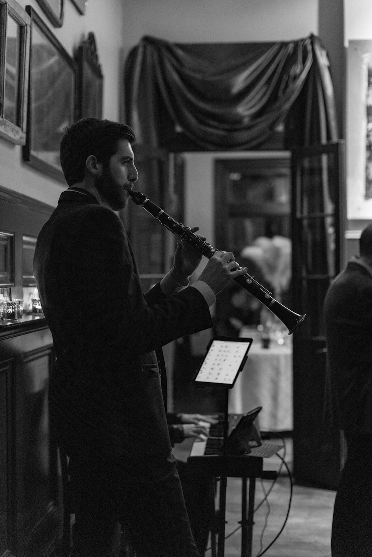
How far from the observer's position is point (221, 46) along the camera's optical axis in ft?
15.4

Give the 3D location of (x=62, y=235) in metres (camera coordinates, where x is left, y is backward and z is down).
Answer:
(0.30, -1.56, -0.11)

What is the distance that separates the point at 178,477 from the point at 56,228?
0.71m

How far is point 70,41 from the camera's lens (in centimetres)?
337

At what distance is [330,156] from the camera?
4312mm

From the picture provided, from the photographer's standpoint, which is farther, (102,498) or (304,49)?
(304,49)

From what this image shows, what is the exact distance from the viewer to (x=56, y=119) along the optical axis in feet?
10.0

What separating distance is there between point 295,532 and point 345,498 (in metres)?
0.99

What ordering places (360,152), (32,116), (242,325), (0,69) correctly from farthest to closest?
(242,325)
(360,152)
(32,116)
(0,69)

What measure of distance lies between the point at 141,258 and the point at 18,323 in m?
2.45

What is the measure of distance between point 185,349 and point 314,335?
3205 mm

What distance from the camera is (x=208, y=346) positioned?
2.39 metres

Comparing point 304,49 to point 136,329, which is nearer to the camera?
point 136,329

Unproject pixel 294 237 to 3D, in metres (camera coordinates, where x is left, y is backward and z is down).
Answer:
(-0.78, -4.55, -0.30)

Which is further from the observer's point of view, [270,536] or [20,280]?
[270,536]

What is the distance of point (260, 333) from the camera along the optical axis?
598 centimetres

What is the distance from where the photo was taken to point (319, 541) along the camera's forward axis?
3.34m

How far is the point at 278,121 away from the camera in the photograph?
455cm

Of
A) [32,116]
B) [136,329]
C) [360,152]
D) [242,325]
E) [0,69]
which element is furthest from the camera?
[242,325]

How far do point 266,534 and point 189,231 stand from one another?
2.19 meters

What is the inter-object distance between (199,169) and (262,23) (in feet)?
11.7

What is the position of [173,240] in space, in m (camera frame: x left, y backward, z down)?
(0.10, -5.39, -0.32)

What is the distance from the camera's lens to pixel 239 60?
4602 millimetres
